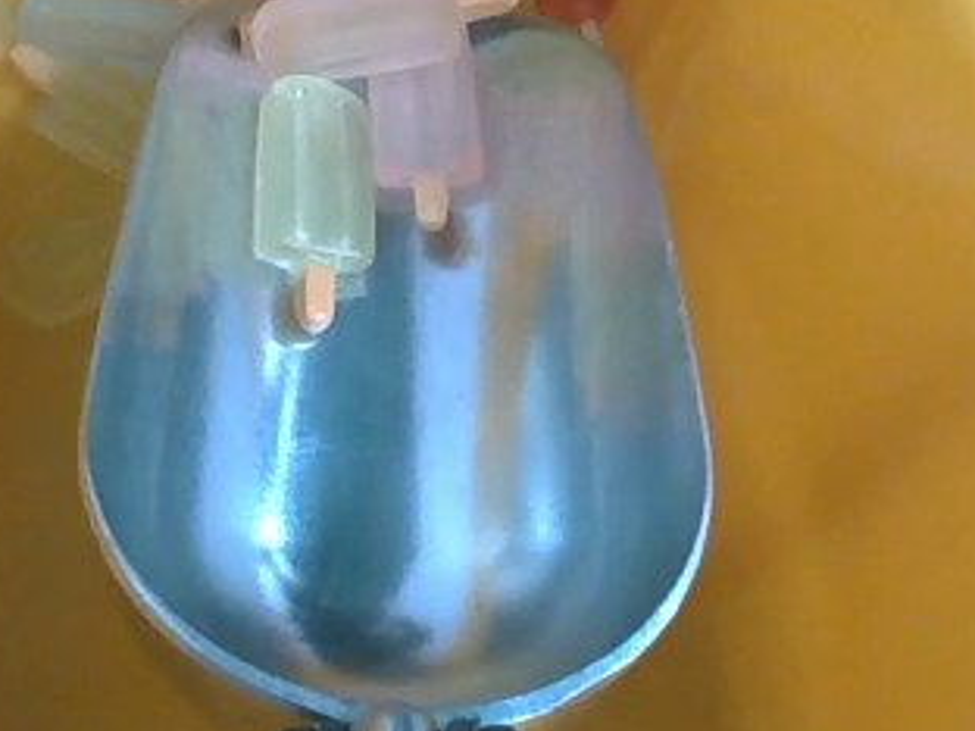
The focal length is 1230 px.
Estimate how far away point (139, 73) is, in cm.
18.2
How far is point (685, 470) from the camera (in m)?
0.116
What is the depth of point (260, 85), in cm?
14.4
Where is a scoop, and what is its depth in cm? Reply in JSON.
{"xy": [414, 520], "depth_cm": 11.9}
